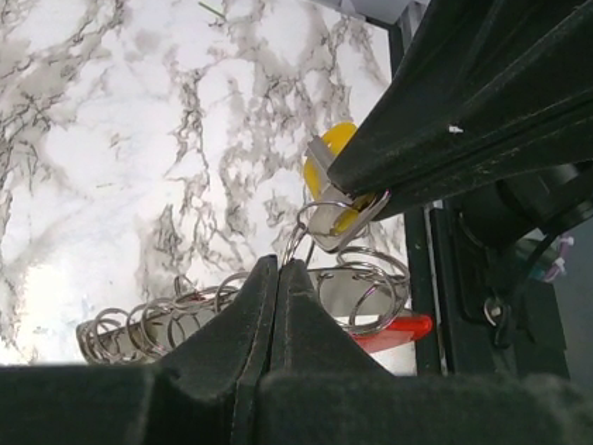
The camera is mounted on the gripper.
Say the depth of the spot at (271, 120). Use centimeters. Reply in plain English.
The distance between the lens and the spot at (271, 120) is 49.6 centimeters.
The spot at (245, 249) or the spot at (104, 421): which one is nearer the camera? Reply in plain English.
Between the spot at (245, 249) and the spot at (104, 421), the one more in the foreground is the spot at (104, 421).
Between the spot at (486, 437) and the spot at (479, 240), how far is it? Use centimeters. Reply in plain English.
Straight-line distance, the spot at (479, 240) to the spot at (486, 437): 50.1 centimeters.
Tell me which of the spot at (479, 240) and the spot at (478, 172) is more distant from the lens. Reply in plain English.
Between the spot at (478, 172) and the spot at (479, 240), the one that lies farther from the camera is the spot at (479, 240).
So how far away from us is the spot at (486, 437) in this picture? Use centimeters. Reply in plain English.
The camera is separated from the spot at (486, 437) by 3.1 centimeters.
